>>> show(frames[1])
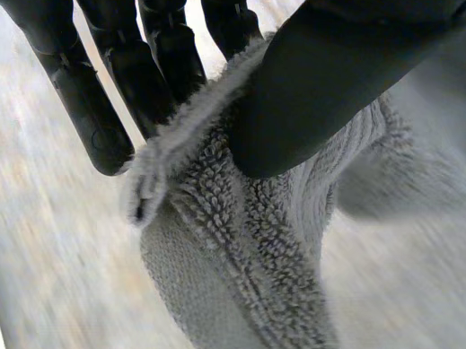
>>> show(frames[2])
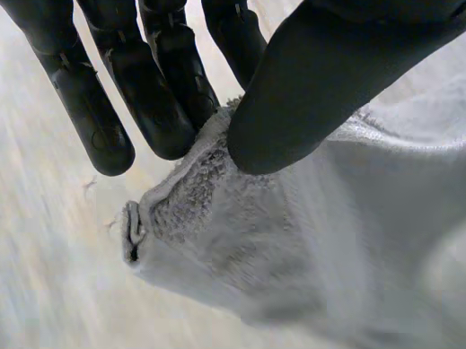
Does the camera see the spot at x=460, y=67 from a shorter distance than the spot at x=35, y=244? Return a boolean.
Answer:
False
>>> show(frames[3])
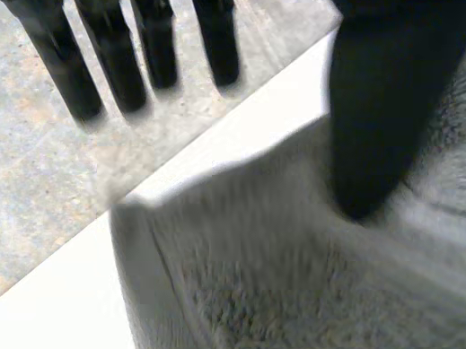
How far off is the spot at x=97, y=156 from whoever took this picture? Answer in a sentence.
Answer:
Along the camera's viewing axis, the spot at x=97, y=156 is 44.8 cm out.
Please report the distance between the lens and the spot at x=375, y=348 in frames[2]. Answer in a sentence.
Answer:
The spot at x=375, y=348 in frames[2] lies at roughly 52.3 cm from the camera.
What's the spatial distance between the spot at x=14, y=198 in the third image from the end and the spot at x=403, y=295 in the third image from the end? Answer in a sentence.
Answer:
Measured point to point, the spot at x=14, y=198 in the third image from the end and the spot at x=403, y=295 in the third image from the end are 55.2 cm apart.
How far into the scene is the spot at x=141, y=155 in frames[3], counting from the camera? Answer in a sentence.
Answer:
Relative to the camera, the spot at x=141, y=155 in frames[3] sits at a depth of 46.9 cm.
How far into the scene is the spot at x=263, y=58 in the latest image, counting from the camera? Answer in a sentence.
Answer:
The estimated depth of the spot at x=263, y=58 in the latest image from the camera is 51.6 cm.
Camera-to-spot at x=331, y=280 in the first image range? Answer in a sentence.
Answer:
The image puts the spot at x=331, y=280 in the first image at a depth of 47.1 cm.
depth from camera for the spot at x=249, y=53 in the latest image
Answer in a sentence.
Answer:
The spot at x=249, y=53 in the latest image lies at roughly 50.7 cm from the camera.
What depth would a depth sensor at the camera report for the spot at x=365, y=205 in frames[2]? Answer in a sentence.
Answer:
The spot at x=365, y=205 in frames[2] has a depth from the camera of 56.5 cm.
